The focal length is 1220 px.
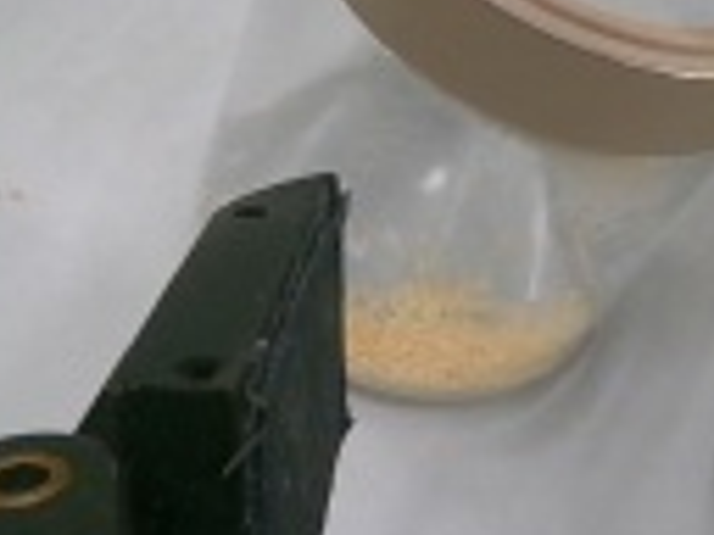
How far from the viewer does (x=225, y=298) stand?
8.6cm

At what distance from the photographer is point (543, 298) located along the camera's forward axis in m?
0.20

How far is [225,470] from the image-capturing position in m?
0.07

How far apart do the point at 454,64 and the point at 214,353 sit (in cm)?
7.9

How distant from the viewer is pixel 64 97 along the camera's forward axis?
23.0cm

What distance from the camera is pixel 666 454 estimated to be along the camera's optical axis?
223 mm

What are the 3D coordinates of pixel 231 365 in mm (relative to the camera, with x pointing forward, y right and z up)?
(77, -8, -6)

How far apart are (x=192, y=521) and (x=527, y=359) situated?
142mm

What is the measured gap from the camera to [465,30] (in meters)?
0.14

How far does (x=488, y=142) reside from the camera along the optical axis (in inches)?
6.31

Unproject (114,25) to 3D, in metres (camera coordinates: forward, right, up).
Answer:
(0.243, -0.046, 0.047)

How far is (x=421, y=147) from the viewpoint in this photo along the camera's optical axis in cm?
16.7

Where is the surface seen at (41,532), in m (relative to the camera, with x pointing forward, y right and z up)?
(0.067, -0.017, -0.014)

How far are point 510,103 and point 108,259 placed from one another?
0.09 m

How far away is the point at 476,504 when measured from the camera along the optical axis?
207 millimetres
